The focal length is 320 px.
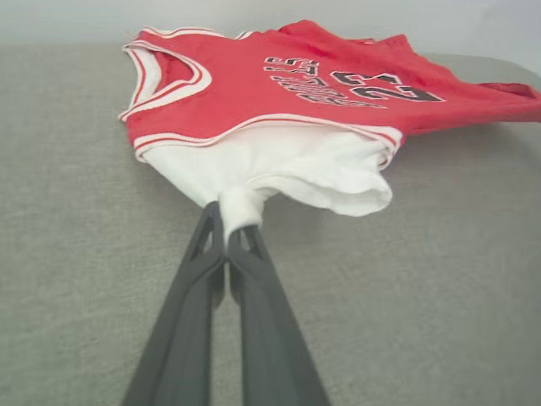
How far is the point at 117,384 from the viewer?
15.5 centimetres

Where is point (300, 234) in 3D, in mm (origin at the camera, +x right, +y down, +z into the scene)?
(21, 21, 228)

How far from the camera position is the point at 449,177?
299mm

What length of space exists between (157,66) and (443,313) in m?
0.33

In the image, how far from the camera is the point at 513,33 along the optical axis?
78.3cm

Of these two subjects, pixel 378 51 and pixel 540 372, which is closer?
pixel 540 372

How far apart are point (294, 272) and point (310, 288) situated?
0.01 meters

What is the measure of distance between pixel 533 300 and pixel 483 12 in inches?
28.34

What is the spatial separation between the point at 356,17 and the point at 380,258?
0.55 meters

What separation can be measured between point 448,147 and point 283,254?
0.724 ft

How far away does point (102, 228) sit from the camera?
7.67 inches

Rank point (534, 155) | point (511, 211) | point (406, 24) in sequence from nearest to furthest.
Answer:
1. point (511, 211)
2. point (534, 155)
3. point (406, 24)

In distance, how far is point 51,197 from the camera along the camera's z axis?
19.8cm

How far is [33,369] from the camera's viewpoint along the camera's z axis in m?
0.15

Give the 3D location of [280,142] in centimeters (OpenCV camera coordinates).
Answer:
(0.6, -3.5, 17.9)

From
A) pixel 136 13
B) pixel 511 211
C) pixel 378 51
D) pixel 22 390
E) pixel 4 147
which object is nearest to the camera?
pixel 22 390

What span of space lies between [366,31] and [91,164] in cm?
61.3

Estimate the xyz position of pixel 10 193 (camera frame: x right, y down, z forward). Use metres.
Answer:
(-0.172, -0.006, 0.193)

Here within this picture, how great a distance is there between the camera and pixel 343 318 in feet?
0.67

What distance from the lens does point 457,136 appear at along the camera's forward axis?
1.124 feet

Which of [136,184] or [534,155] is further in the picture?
[534,155]

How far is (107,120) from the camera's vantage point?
0.25m

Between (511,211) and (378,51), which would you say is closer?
(511,211)
